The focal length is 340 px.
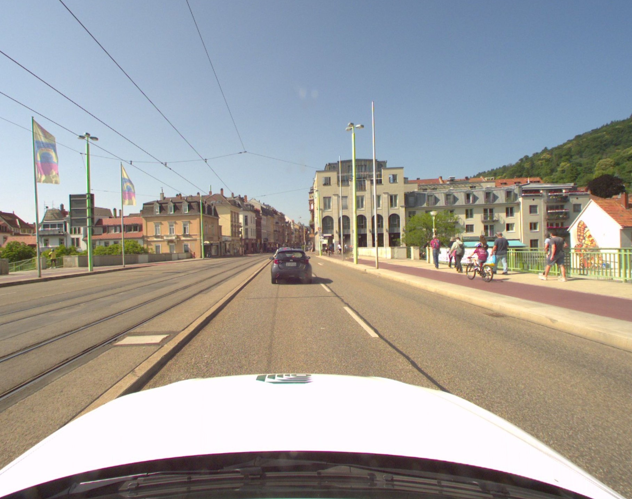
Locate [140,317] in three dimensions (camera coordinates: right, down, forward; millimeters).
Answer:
(-3862, 1470, 7009)

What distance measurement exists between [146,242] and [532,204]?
2624 inches

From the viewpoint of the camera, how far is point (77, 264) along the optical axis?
29754mm

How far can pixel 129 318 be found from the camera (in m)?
7.00

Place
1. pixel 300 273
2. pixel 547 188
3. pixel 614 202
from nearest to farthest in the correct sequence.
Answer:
pixel 300 273 → pixel 614 202 → pixel 547 188

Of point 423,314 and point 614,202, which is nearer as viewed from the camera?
point 423,314

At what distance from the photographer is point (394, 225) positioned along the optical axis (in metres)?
60.4

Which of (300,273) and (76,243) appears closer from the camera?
(300,273)

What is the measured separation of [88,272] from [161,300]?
19850 millimetres

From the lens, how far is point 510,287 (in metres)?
10.8

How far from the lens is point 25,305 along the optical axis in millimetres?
8684

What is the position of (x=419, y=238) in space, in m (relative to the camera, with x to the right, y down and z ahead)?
(14.88, -1.68, 51.93)

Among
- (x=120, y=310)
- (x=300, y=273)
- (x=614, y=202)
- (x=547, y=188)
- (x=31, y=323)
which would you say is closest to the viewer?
(x=31, y=323)

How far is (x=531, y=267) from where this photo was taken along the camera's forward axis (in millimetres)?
14988

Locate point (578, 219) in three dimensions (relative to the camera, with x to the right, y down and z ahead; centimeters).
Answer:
(3632, -420, 5184)

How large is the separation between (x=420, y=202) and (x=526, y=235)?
17053mm

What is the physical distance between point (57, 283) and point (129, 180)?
15.7 meters

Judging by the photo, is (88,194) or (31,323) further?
(88,194)

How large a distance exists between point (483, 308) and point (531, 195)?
59676 millimetres

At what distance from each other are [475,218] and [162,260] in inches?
2018

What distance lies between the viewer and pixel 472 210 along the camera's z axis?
60.5m

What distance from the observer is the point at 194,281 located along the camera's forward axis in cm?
1515

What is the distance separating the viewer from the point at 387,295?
1095 centimetres
